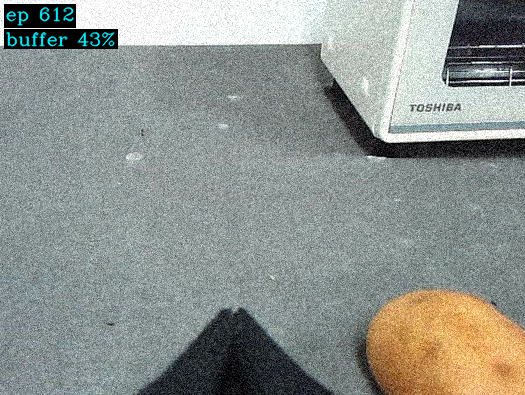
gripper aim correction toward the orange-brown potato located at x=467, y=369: right: 8.6 cm and down: 4.9 cm
